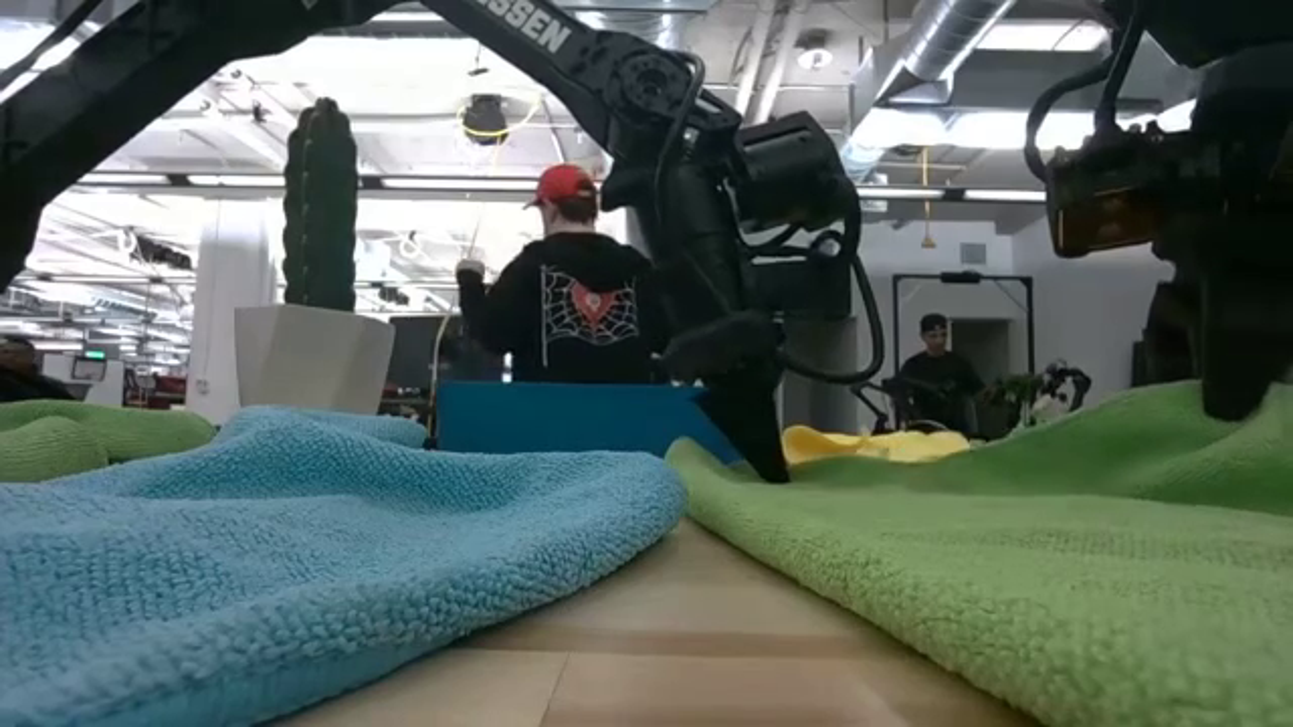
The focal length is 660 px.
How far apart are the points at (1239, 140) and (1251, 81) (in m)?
0.03
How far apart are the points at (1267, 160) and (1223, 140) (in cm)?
4.0
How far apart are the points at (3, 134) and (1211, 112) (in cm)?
57.4
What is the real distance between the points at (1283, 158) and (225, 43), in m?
0.53
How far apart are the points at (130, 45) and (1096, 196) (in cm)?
52.2
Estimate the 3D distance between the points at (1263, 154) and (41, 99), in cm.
60.9
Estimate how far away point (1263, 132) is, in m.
0.24
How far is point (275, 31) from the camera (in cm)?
42.0
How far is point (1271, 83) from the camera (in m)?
0.22
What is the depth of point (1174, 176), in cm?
28.9
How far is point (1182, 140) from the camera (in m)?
0.29
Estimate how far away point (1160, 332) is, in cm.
36.1
